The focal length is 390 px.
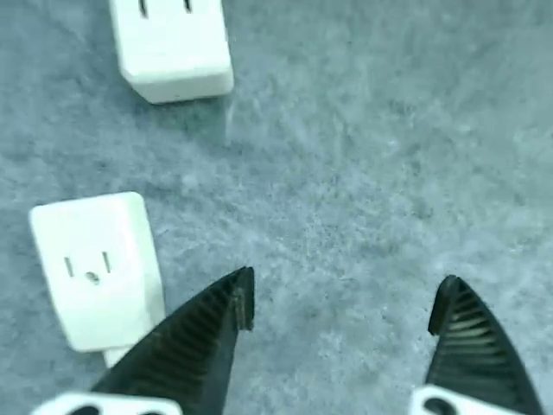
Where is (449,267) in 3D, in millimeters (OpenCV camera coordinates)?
(57, 21, 138)

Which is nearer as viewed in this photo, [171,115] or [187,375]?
[187,375]

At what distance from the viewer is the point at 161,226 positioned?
0.134m

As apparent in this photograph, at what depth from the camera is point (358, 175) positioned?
5.21 inches

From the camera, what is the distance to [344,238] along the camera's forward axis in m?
0.136

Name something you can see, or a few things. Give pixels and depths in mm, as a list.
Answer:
- outlet socket (93,271): 115 mm

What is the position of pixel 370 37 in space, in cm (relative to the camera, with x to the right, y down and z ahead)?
(2.6, -5.4, 12.5)

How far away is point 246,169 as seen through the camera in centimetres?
13.1

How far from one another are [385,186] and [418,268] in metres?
0.032

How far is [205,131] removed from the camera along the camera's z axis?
5.08 inches

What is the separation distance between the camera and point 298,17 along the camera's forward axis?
0.405 feet

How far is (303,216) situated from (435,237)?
46 mm

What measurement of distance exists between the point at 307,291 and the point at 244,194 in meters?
0.041

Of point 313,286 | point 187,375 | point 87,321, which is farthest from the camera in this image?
point 313,286

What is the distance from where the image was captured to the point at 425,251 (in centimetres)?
13.7

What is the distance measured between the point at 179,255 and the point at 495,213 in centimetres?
11.1

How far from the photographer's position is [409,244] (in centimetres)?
13.7

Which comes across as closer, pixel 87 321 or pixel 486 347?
pixel 486 347
